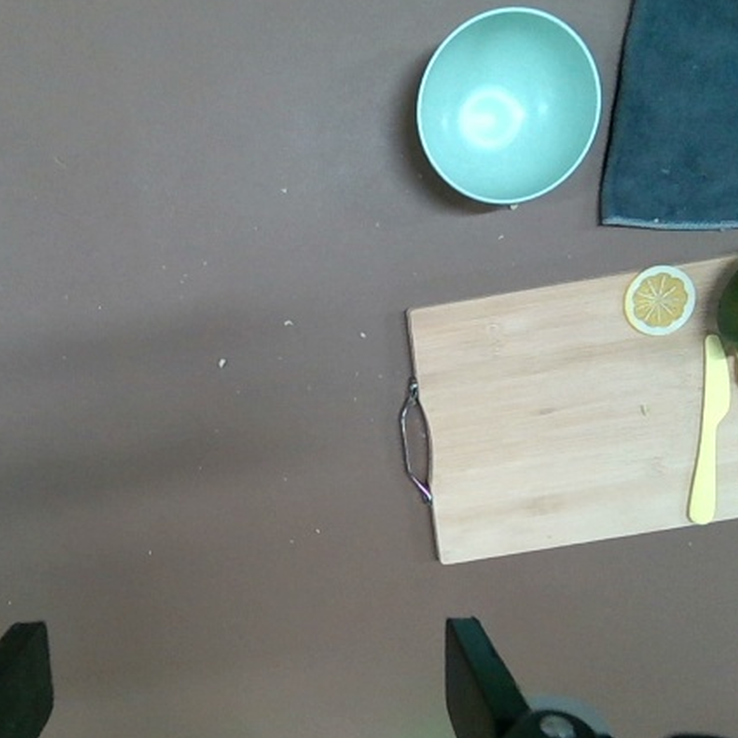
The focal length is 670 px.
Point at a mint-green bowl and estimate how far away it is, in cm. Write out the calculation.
Pixel: (511, 92)
Edge pixels: (444, 41), (573, 170)
Size in the image = √((573 - 444)² + (170 - 41)²) = 182 px
Real size ≈ 13.4 cm
Distance = focal length · real size / size in the image = 670 · 13.4 / 182 = 49.3 cm
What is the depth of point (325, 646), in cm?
64.6
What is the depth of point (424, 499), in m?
0.609
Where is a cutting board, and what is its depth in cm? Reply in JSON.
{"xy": [561, 414], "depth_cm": 57.9}
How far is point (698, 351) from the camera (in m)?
0.568
